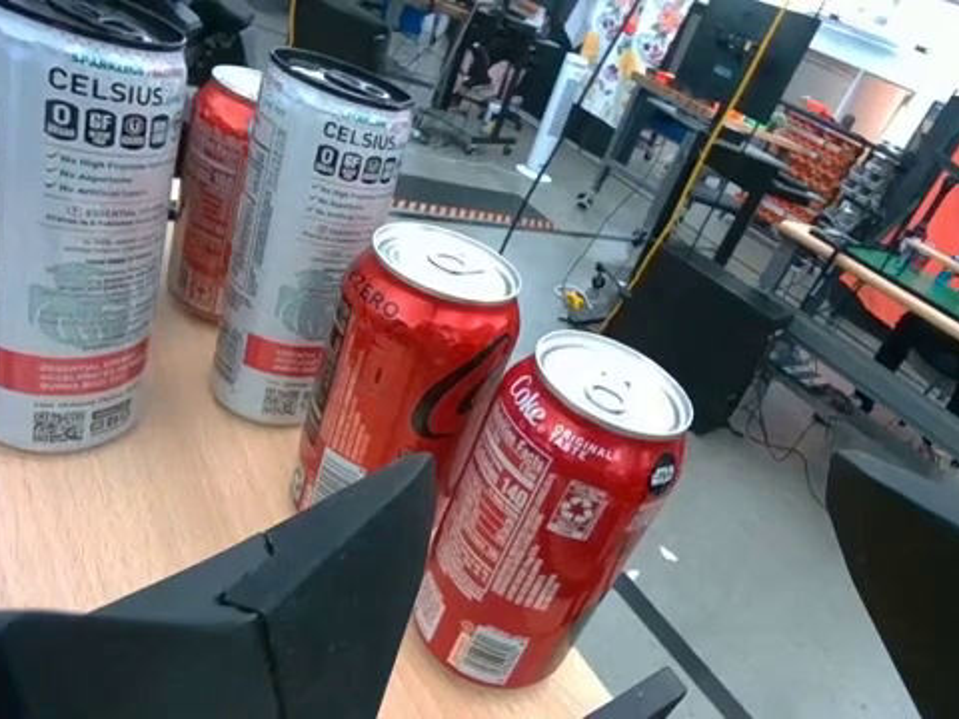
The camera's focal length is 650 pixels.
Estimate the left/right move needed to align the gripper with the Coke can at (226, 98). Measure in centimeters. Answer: Left 17.9 cm.
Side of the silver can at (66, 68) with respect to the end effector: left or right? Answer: Left.
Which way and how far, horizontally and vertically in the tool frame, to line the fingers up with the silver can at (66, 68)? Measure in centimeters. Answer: Left 14.4 cm; up 6.9 cm.
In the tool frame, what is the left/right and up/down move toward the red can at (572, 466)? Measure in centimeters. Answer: Left 1.2 cm; down 3.5 cm.
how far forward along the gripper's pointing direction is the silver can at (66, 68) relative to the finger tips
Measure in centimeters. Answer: 8.8 cm.
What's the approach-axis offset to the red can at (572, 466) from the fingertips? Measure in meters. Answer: 0.064 m.
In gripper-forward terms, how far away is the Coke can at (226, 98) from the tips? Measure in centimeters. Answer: 23.7 cm.
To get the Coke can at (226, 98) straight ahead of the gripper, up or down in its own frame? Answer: Up.
